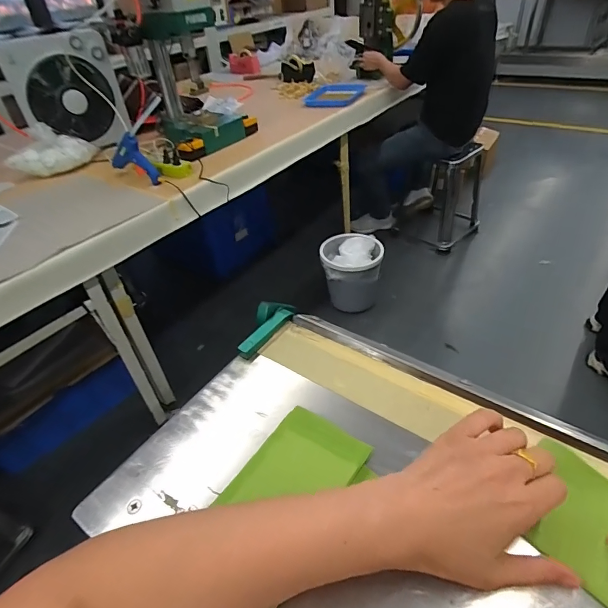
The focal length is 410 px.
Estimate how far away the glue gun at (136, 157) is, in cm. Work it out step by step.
Endpoints: (114, 154), (160, 174)
Actual size: about 15.3 cm
Size in the image = sqrt((160 - 114)^2 + (174 - 154)^2) = 50 px
Depth = focal length * actual size / size in the image = 410 * 15.3 / 50 = 125.5 cm
